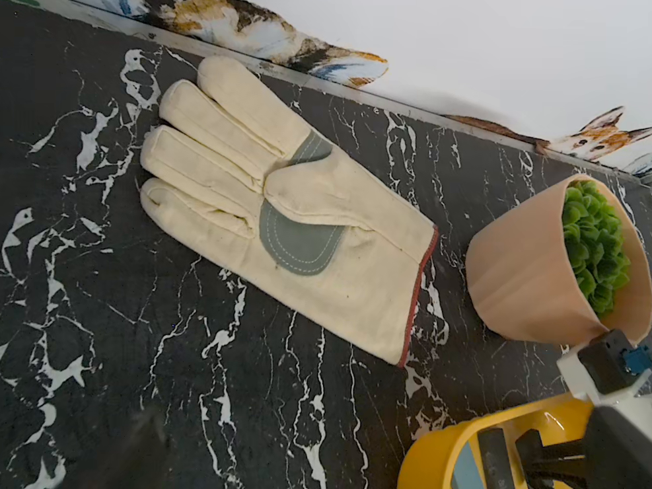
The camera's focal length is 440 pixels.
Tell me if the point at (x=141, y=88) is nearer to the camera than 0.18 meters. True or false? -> False.
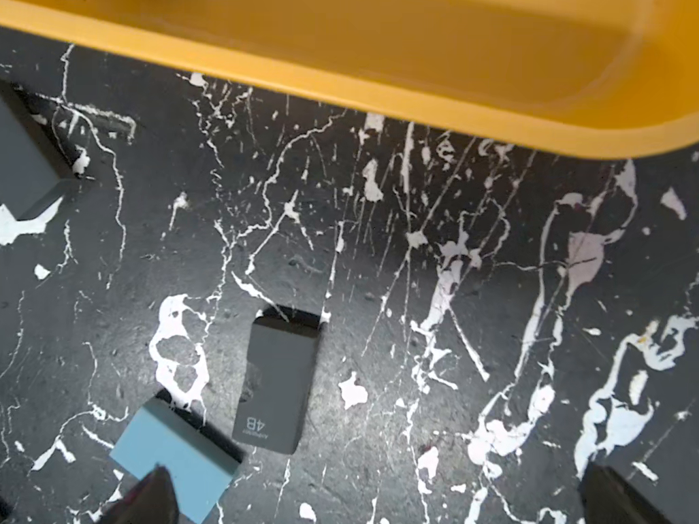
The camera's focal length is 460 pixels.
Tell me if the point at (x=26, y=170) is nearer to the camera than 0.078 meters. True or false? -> False.
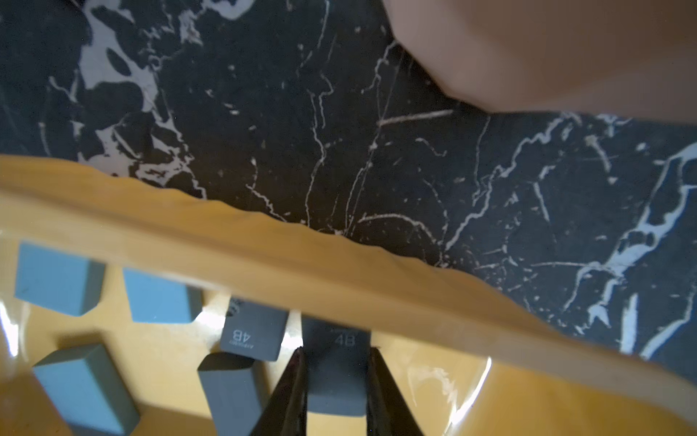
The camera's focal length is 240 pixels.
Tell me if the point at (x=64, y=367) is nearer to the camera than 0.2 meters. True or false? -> True.
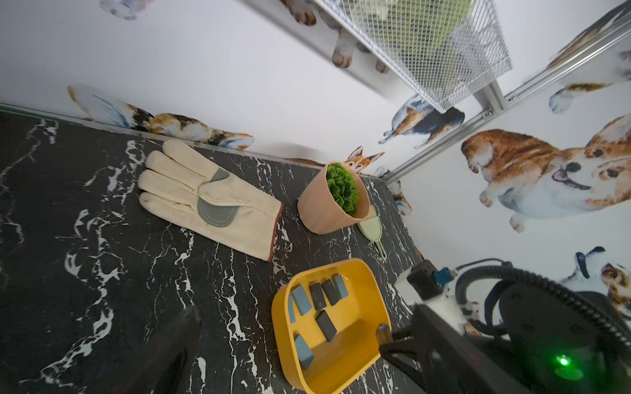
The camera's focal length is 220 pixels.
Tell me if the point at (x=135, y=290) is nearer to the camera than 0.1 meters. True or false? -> False.
